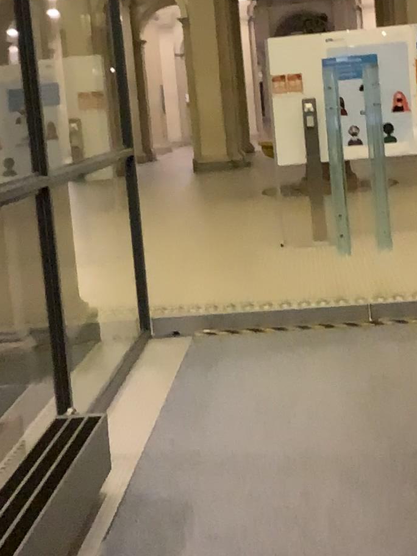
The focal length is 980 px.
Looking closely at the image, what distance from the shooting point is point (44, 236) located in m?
3.79

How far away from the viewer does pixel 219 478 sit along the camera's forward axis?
3.65 metres

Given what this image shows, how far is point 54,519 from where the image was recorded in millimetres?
3139

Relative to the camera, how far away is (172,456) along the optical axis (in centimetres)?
390

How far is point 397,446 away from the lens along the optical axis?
380cm

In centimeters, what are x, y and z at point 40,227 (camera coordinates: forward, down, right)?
(376, -20, -65)

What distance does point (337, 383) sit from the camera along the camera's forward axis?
464 centimetres

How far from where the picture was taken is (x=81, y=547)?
3124mm

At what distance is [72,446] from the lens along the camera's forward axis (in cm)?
337

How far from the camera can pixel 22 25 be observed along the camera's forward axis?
149 inches
